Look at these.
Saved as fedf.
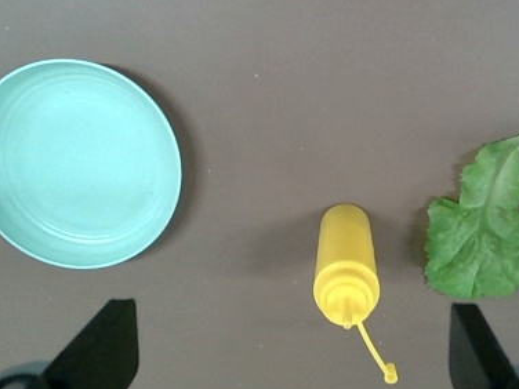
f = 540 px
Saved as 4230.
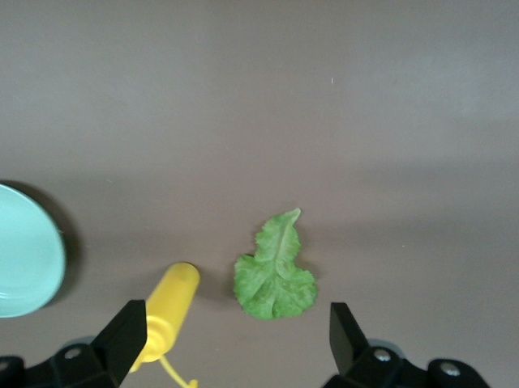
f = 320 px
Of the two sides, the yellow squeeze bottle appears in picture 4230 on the left.
